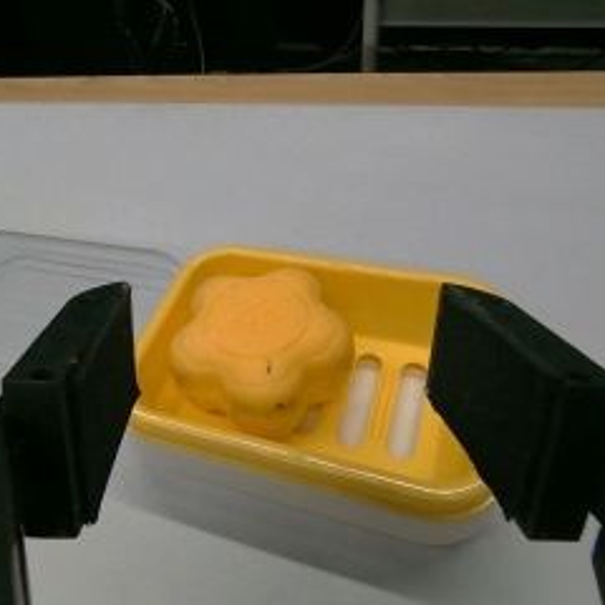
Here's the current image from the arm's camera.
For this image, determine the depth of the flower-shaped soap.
18.1cm.
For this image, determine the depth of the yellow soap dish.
15.8cm.
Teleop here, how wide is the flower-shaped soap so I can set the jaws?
6.0cm.
